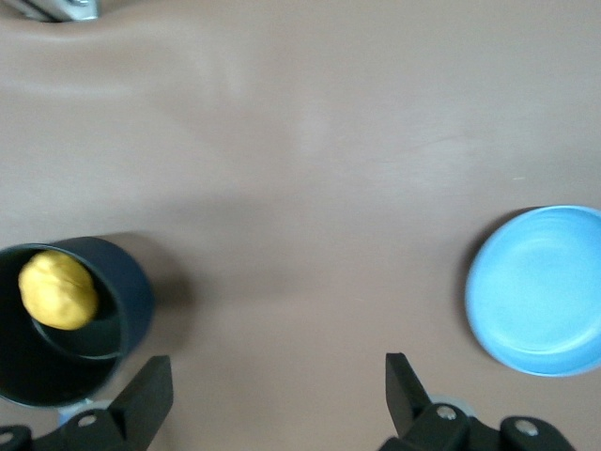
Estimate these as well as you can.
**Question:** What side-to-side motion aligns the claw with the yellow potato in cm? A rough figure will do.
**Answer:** Left: 25 centimeters.

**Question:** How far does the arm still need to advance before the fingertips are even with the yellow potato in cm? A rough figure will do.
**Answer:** About 22 centimeters.

